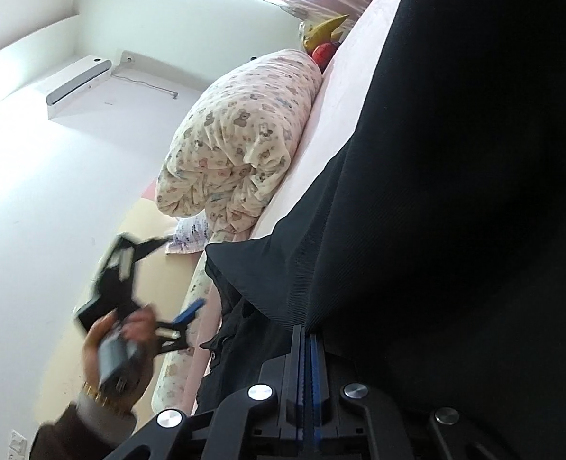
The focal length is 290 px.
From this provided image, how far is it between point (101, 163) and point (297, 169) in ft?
4.914

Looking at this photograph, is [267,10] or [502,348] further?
[267,10]

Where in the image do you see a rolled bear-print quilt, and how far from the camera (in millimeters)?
(242, 142), 639 millimeters

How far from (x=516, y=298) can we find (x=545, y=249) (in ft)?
0.070

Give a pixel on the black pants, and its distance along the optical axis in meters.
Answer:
(498, 189), 0.091 meters

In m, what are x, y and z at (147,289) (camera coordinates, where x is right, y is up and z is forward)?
(-0.551, -0.228, 1.076)

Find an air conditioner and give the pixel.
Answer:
(78, 80)

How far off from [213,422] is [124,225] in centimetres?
140.7

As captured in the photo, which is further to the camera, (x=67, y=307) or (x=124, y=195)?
(x=124, y=195)

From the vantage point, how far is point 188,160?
0.716 metres

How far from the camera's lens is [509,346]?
0.232ft

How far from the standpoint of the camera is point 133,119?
6.140 feet

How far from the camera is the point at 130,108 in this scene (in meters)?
1.936

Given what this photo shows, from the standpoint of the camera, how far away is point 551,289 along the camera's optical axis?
0.213ft

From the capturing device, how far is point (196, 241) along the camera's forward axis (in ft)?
3.871

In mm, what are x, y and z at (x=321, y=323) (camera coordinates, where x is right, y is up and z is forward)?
(17, -41, 123)

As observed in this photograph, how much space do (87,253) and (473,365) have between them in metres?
1.462

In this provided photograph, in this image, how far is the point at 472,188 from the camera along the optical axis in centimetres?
9.6

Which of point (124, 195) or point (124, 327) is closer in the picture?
point (124, 327)

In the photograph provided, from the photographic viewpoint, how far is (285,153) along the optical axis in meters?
0.609
